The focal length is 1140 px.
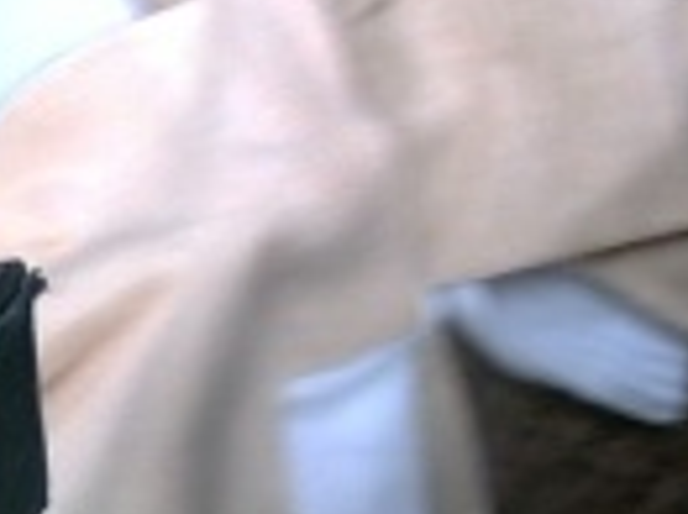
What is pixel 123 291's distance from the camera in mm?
154

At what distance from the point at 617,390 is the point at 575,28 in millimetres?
64

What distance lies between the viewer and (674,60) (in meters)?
0.194

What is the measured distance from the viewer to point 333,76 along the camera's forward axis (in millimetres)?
172

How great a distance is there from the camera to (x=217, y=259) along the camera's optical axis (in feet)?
0.507

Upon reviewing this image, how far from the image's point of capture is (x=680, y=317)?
199mm

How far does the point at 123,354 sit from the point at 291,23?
58mm

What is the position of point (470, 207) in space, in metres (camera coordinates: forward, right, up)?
(0.198, 0.022, 0.009)

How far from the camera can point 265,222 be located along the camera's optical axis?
157 mm

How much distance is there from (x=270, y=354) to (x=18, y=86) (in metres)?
0.057

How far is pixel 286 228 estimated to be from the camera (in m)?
0.158

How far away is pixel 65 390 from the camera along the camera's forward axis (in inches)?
6.10

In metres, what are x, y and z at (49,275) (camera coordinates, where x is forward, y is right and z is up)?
(0.162, -0.041, -0.003)

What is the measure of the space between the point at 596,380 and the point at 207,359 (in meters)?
0.079

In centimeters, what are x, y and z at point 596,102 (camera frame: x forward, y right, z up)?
(19.5, 4.3, 2.7)

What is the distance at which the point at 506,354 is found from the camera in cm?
20.1

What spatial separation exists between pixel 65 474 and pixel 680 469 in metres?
0.114

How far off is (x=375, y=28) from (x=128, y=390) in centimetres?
8.4
